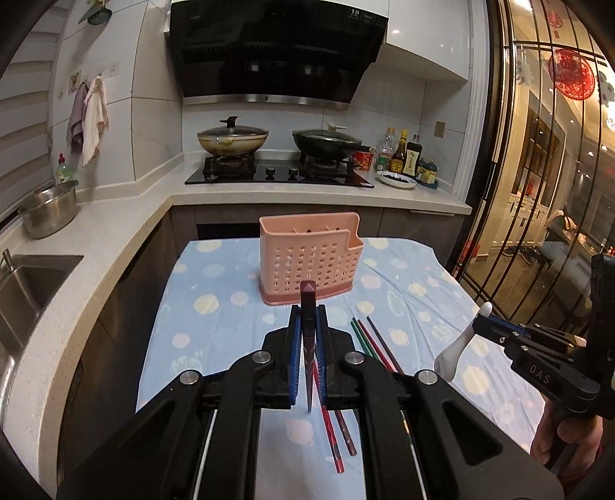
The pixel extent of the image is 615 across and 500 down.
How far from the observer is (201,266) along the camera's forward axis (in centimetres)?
48.0

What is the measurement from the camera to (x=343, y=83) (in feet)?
3.17

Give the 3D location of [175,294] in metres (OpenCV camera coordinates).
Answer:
(-0.255, 0.086, 0.397)

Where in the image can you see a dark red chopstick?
[308, 304]

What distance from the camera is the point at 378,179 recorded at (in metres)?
1.10

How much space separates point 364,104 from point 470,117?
61.3cm

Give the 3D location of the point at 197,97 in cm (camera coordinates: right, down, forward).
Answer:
(-56.4, -77.9, 92.7)

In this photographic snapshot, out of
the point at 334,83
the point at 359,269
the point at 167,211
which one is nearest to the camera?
the point at 359,269

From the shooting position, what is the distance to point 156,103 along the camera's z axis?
67.2 cm

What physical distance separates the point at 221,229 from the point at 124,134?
513 millimetres

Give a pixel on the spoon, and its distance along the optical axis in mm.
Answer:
(459, 346), 186 mm

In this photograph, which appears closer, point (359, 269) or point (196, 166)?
point (359, 269)

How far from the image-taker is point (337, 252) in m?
0.40

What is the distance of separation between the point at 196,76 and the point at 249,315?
1.12 metres

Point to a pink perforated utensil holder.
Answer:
[309,261]

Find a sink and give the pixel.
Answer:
(23, 285)

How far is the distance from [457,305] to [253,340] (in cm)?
44.4

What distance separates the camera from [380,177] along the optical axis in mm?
1019

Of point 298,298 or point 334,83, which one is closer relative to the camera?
point 298,298

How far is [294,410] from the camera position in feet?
0.83

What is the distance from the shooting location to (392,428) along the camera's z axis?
4.0 cm
